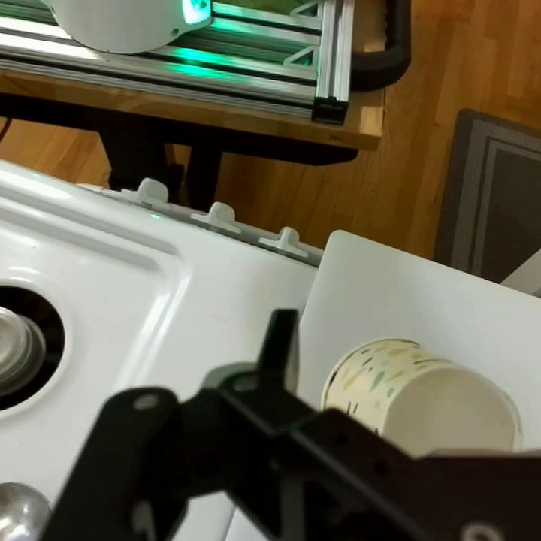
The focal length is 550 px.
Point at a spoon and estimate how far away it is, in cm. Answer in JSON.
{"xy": [11, 508], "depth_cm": 37.1}
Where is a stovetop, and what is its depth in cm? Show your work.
Location: (165, 291)
Opposite edges: (5, 480), (102, 195)
Span in the image = √((102 - 5)² + (480 - 195)²) = 301 px
True span ≈ 22.9 cm
Depth = focal length × true span / span in the image = 550 × 22.9 / 301 = 41.8 cm
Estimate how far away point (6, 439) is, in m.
0.405
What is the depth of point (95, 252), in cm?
47.0
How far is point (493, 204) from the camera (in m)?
1.751
